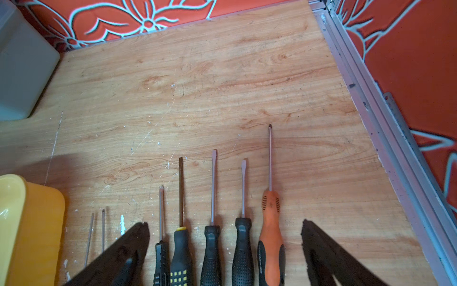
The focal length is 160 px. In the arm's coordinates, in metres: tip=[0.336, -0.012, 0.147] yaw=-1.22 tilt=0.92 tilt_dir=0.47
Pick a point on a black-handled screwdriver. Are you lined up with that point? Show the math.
Black-handled screwdriver: at (243, 262)
Going straight down, the gripper lands at: (238, 227)
Offset right in the image ≈ 0.005 m
Offset up in the image ≈ -0.033 m
Image right, in the arm's axes = (cos(yaw), sin(yaw)) = (cos(-1.22), sin(-1.22)) = (0.344, -0.939)
Image up, in the arm's axes = (-sin(yaw), cos(yaw)) = (0.939, 0.344)
Move = offset right × image right + offset up × image up = 0.005 × (0.344, -0.939) + (-0.033) × (0.939, 0.344) = (-0.029, -0.016) m
New position = tip + move = (0.336, -0.012) + (-0.029, -0.016) = (0.307, -0.028) m
Distance to move = √((-0.029)² + (-0.016)²) = 0.033 m
Lined up (within 0.02 m)? 0.033 ≥ 0.02, so no
